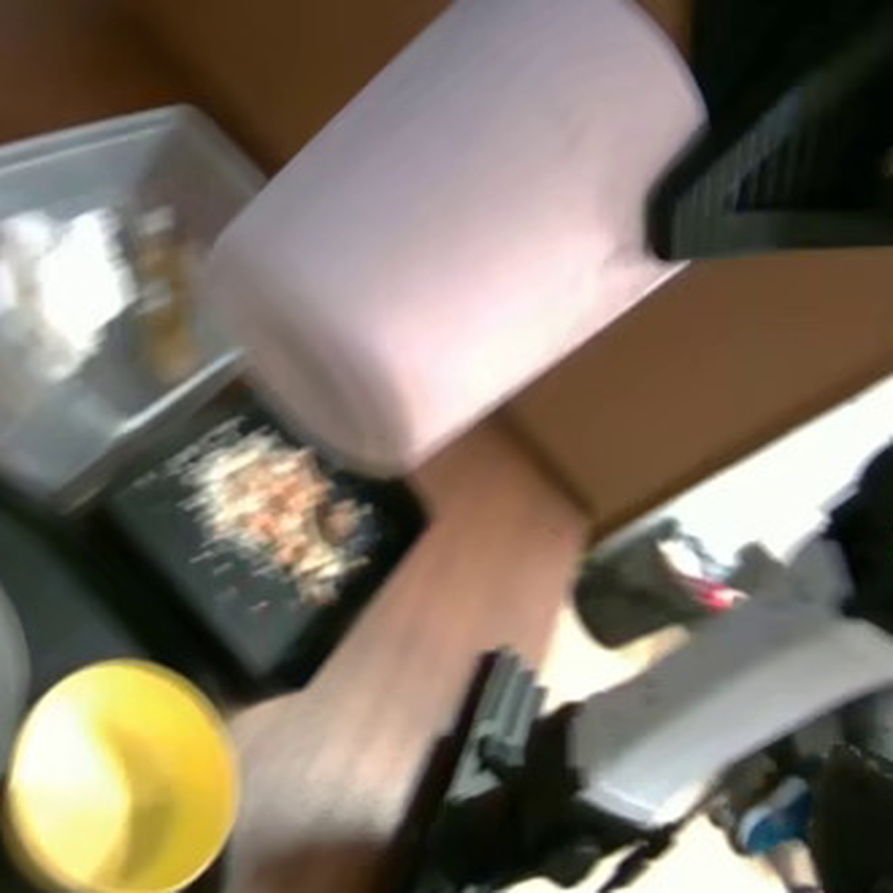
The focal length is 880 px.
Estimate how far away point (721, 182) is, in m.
0.169
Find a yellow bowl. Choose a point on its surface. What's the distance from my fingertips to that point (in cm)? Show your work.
Where the fingertips would meet: at (379, 799), depth ≈ 9.5 cm
Yellow bowl: at (125, 783), depth ≈ 48.7 cm
Forward = object depth − fingertip depth = 48.7 − 9.5 = 39.2 cm
Right of the fingertips ≈ -14.5 cm
Down from the fingertips ≈ 13.0 cm
Distance = √(forward² + right² + down²) = √(39.2² + (-14.5)² + 13.0²) = 43.8 cm
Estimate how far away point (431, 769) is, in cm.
65.9
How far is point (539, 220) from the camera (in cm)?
16.7
